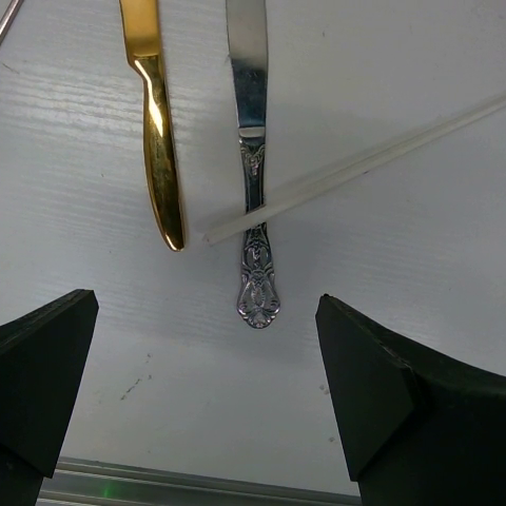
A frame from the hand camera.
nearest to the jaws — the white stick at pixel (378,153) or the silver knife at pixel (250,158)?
silver knife

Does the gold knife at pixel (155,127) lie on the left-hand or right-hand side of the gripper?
left

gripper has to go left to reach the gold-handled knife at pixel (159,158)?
Yes.

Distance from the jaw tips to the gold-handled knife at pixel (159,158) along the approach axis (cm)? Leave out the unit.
10.4

